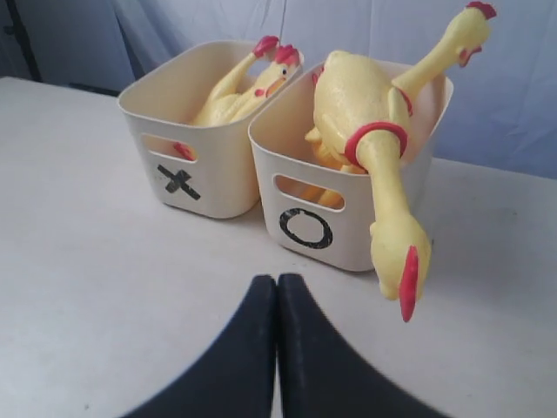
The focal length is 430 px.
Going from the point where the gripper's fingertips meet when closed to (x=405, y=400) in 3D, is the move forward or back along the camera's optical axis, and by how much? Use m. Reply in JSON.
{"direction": "back", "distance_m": 0.058}

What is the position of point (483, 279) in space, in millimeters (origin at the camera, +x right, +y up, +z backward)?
(222, -95, -466)

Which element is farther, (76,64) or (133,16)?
(76,64)

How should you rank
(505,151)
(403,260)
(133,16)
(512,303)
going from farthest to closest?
(133,16) > (505,151) > (512,303) > (403,260)

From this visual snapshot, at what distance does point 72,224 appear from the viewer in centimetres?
57.6

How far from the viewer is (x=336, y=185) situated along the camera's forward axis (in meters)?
0.396

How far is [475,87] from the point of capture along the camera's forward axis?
681 millimetres

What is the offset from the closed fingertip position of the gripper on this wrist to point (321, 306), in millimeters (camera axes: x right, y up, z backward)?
(47, -89, -331)

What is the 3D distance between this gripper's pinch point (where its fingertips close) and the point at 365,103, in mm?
297

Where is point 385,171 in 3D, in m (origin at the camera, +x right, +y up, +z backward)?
(0.085, 0.015, -0.336)

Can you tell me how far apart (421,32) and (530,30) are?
0.148 meters

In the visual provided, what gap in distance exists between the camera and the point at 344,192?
0.397 metres

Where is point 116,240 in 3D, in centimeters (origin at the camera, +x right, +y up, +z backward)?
(-20.4, -6.3, -54.5)

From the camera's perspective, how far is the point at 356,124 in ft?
1.230

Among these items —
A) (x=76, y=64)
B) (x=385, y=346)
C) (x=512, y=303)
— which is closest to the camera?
(x=385, y=346)

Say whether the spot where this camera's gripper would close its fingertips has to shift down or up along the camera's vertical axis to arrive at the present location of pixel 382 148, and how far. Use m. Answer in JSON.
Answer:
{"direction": "up", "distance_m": 0.067}

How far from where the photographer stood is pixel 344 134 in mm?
383

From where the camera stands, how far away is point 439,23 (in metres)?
0.652

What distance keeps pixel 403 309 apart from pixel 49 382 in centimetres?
33.7

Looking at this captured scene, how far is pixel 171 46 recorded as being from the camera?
0.981 meters

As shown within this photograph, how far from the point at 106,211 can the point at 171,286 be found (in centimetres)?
17.9

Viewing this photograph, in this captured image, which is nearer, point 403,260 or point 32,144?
point 403,260

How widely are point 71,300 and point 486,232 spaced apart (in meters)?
0.485

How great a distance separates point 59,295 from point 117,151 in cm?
29.8

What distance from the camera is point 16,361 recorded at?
0.421 m

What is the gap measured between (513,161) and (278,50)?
433 millimetres

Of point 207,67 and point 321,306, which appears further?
point 207,67
